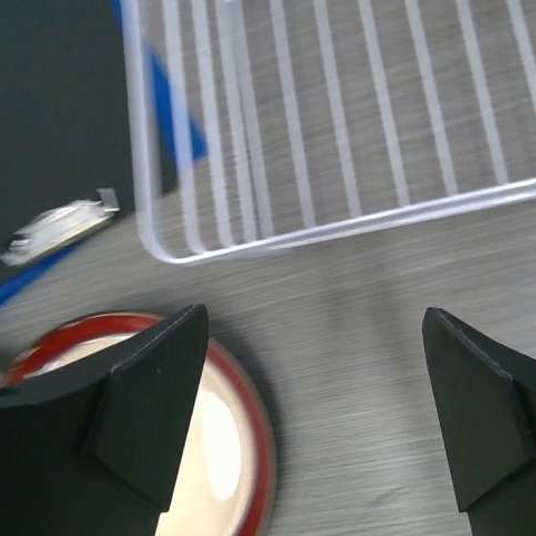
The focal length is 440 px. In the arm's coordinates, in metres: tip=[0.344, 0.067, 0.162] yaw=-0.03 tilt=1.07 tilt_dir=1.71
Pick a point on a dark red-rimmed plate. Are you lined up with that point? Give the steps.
Dark red-rimmed plate: at (223, 497)
Spot straight below the gripper: (379, 331)
Offset right in the image ≈ -0.107 m
Offset up in the image ≈ -0.112 m
Image right, in the arm's axes = (cos(yaw), sin(yaw)) = (cos(-0.03), sin(-0.03)) = (1.000, -0.030)
Image up, in the arm's axes = (-sin(yaw), cos(yaw)) = (0.030, 1.000)
Move = offset right × image right + offset up × image up = -0.107 × (1.000, -0.030) + (-0.112) × (0.030, 1.000) = (-0.110, -0.109) m
New position = tip + move = (0.344, 0.067) + (-0.110, -0.109) = (0.234, -0.042) m
Distance to move = √((-0.110)² + (-0.109)²) = 0.155 m
Lined up (within 0.02 m)? 0.155 ≥ 0.02, so no
